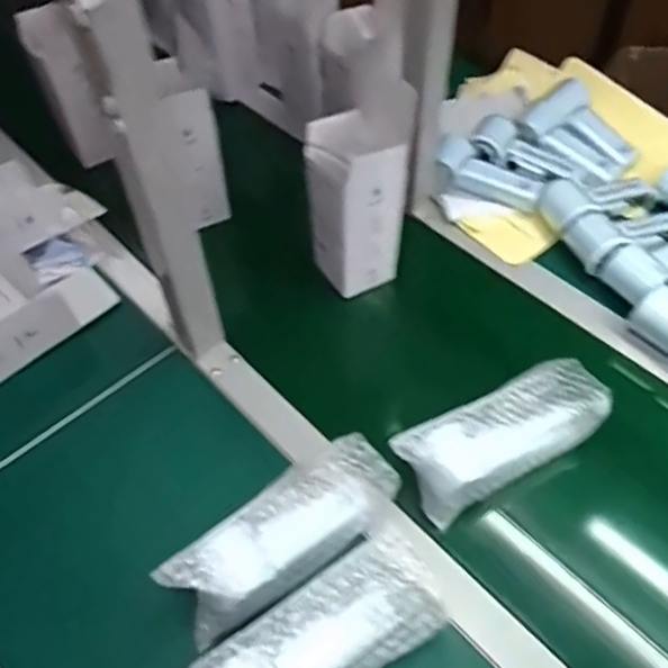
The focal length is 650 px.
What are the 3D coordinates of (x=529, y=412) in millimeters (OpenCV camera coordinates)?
(182, 73, 608)

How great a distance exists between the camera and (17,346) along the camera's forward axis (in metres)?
0.690

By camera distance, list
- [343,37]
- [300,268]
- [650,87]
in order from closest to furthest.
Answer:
[343,37] < [300,268] < [650,87]

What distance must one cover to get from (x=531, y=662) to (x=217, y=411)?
15.60 inches

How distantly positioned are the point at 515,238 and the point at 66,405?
1.818 ft

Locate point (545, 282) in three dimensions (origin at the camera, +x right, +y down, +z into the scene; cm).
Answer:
(25.9, -6.3, 79.6)

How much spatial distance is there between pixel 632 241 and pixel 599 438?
0.231 metres

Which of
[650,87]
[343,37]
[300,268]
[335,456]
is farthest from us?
[650,87]

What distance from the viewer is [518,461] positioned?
1.982 ft

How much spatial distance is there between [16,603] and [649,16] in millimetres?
2239

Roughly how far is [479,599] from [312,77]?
64.6 cm

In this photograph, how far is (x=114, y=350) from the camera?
2.362ft

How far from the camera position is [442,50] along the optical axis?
27.16 inches

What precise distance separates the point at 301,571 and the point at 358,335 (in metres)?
0.514

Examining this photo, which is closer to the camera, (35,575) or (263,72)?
(35,575)

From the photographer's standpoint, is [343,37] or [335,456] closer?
[335,456]

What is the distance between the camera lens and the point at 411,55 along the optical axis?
688 mm

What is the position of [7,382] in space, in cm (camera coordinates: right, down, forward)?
(-35.2, 5.3, 70.1)

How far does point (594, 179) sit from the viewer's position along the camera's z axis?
811 mm

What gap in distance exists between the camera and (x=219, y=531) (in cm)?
52.9

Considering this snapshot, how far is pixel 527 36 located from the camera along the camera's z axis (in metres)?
2.150

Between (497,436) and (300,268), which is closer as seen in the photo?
(497,436)

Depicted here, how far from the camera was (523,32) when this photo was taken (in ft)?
7.076
